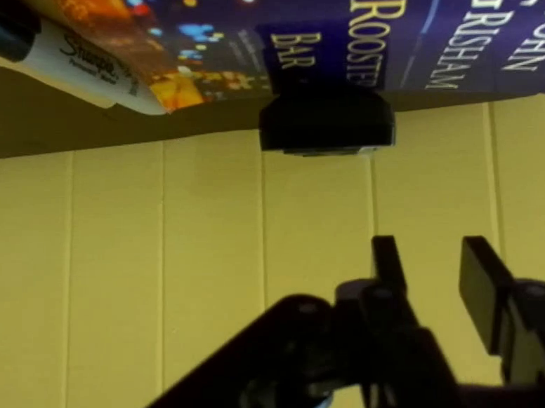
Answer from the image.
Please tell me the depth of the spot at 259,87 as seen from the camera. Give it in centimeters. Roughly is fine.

22 cm, roughly.

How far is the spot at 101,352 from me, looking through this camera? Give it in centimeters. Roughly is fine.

Depth: 41 cm.

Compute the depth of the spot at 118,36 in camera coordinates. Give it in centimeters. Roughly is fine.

I'd estimate 17 cm.

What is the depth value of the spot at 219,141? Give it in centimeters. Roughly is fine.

Depth: 39 cm.

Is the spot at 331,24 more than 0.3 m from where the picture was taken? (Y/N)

N

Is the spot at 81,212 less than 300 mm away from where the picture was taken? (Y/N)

N

